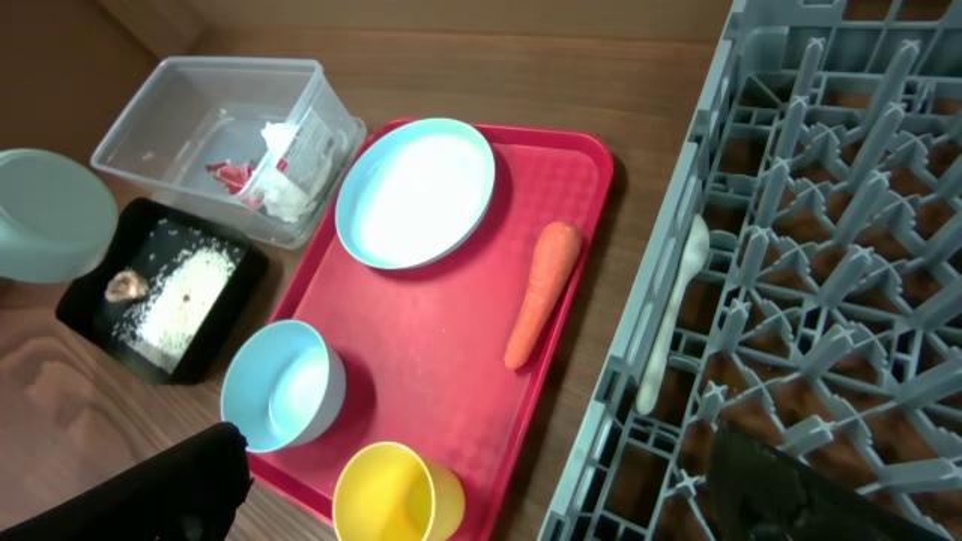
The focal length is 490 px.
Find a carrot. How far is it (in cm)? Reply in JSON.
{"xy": [559, 241], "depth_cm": 40.6}
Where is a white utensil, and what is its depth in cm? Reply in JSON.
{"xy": [696, 245], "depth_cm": 36.0}
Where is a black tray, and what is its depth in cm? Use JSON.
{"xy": [158, 232], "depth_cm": 66.7}
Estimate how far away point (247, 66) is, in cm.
58.2
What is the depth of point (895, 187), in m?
0.362
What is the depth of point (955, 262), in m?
0.327
